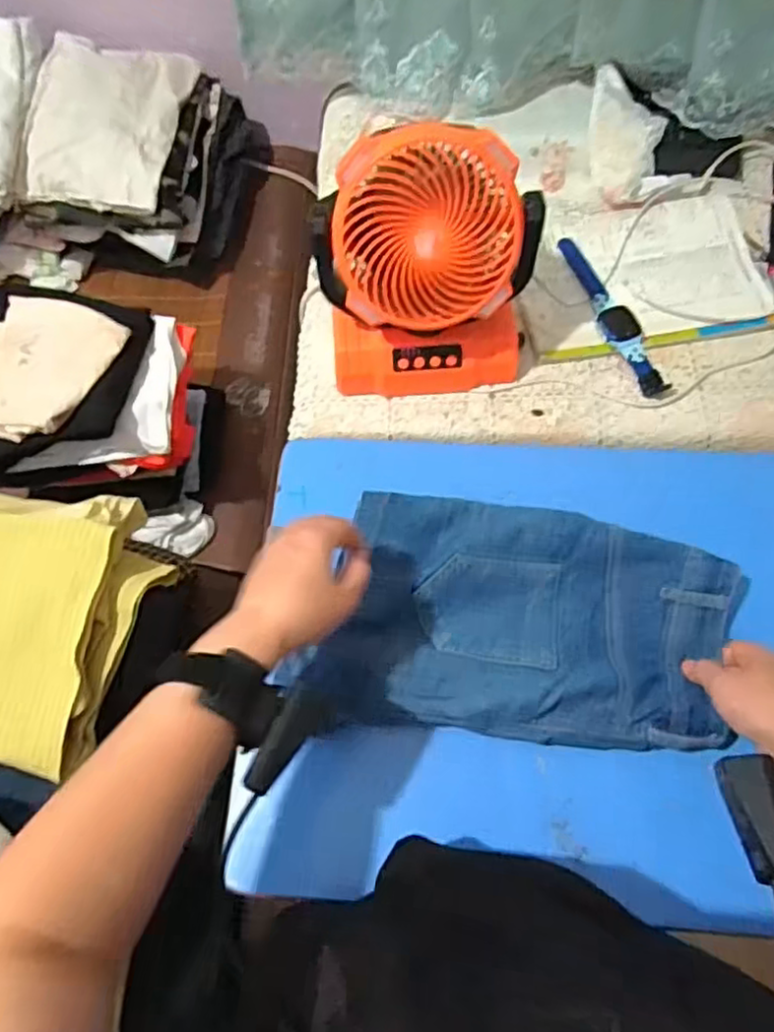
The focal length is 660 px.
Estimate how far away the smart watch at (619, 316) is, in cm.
71.5
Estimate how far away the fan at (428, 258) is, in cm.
60.6
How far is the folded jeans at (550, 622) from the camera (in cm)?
54.6
